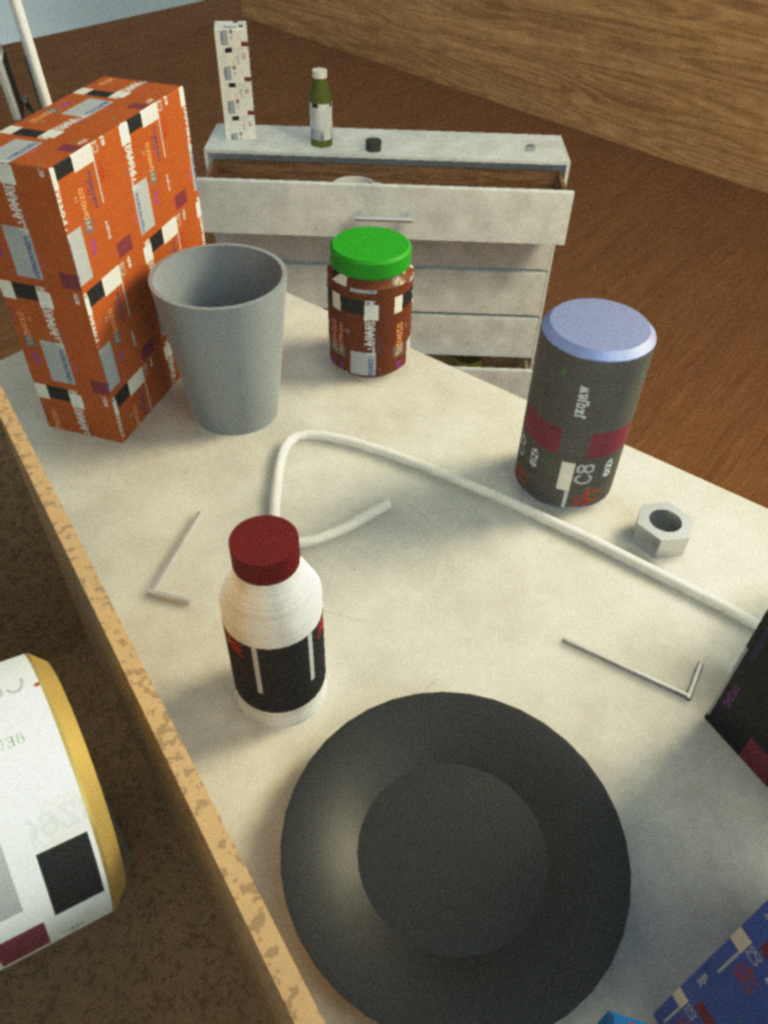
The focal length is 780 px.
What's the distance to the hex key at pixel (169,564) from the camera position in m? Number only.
0.470
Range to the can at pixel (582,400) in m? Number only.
0.453
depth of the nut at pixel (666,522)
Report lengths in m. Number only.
0.501
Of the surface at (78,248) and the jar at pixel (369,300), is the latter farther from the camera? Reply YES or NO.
YES
